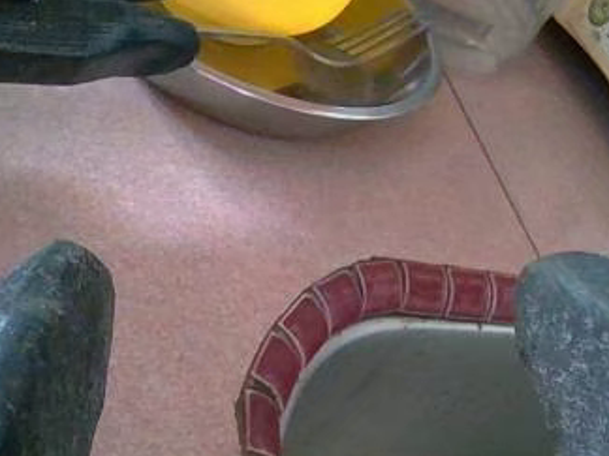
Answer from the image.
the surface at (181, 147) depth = 0.270 meters
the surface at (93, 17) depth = 0.203 meters
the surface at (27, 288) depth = 0.082 meters
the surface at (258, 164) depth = 0.281 meters
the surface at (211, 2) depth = 0.286 meters
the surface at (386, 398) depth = 0.312 meters
